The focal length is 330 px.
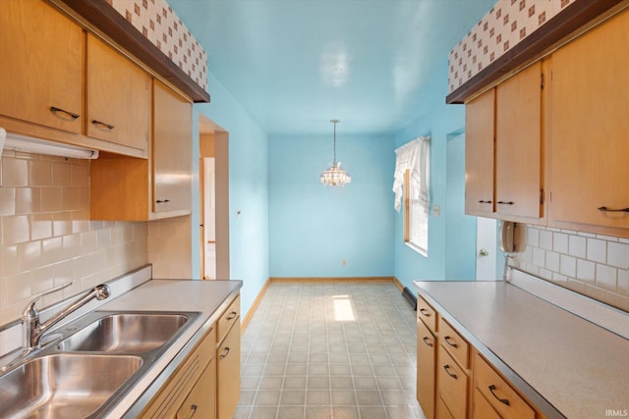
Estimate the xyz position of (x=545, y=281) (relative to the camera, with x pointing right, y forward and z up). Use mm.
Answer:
(1282, 1822, -397)

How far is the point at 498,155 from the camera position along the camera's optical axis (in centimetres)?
174

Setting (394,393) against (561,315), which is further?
(394,393)

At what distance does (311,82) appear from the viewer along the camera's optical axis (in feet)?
10.0

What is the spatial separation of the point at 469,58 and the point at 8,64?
85.4 inches

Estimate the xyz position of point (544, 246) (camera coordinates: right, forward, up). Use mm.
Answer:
(1308, 1867, -212)

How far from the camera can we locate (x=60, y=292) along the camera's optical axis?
150cm

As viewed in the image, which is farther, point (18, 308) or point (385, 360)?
point (385, 360)

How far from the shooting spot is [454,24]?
2.00 metres

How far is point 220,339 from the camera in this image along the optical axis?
5.93 ft

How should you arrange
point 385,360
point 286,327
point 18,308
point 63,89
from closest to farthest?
point 63,89
point 18,308
point 385,360
point 286,327

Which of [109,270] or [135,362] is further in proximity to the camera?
[109,270]

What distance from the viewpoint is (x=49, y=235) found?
1.45 metres

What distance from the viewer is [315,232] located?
19.0ft

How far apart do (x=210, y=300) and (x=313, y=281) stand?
406 cm

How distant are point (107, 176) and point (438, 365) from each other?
2.03m

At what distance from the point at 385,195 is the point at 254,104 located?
296 cm

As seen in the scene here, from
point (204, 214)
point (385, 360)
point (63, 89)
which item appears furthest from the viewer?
point (204, 214)

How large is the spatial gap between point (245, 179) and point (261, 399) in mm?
2458

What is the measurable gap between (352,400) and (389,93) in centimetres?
283

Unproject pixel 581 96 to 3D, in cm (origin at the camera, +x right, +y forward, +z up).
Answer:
(97, 120, 41)

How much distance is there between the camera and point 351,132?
548 centimetres

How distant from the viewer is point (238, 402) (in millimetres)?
2404
